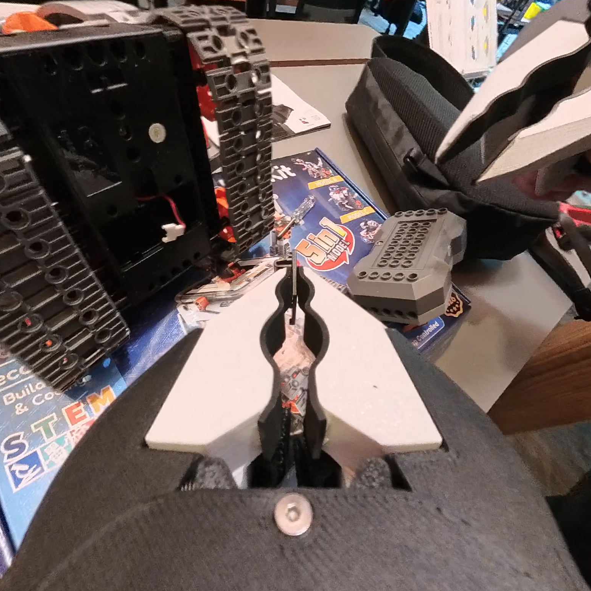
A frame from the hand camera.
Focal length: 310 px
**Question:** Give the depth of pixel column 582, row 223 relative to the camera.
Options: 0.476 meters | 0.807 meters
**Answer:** 0.476 meters

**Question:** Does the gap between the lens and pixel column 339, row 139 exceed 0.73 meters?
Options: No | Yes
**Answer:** No

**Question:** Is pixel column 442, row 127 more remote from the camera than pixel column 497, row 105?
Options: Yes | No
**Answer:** Yes

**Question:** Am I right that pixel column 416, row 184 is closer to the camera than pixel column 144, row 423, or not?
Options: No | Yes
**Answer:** No

